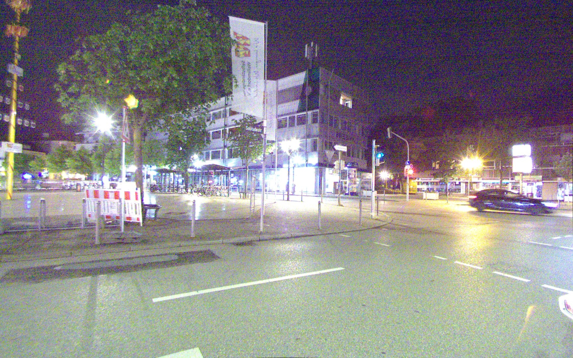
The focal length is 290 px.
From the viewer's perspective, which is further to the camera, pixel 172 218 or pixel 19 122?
pixel 19 122

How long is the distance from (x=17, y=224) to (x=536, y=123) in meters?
58.3

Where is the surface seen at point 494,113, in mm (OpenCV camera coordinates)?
(27276, -8642, 38887)

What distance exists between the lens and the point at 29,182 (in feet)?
97.9

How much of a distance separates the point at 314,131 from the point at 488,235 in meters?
30.7

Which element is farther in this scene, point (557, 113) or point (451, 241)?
point (557, 113)

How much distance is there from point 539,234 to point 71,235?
1278cm

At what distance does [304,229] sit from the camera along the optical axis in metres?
8.94

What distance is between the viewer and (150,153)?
38.1 metres

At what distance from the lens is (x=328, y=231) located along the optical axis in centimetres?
901

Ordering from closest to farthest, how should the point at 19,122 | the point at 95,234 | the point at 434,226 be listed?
the point at 95,234 → the point at 434,226 → the point at 19,122

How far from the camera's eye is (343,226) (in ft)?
32.4

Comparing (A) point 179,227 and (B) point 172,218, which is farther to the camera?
(B) point 172,218

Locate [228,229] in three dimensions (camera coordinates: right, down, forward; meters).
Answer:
(-1.72, 1.32, 8.42)

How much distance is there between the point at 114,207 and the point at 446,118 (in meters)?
70.7

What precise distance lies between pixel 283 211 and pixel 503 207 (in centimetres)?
1433

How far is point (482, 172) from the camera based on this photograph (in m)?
47.3

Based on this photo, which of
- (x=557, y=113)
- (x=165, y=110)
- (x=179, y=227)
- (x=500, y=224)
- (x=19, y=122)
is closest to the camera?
(x=179, y=227)

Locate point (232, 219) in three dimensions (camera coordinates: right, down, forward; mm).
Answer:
(-1997, 1303, 10389)

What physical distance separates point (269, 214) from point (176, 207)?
5.08 meters

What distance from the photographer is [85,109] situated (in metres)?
8.55

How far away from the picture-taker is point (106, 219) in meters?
9.25

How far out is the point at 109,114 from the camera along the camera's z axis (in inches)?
349
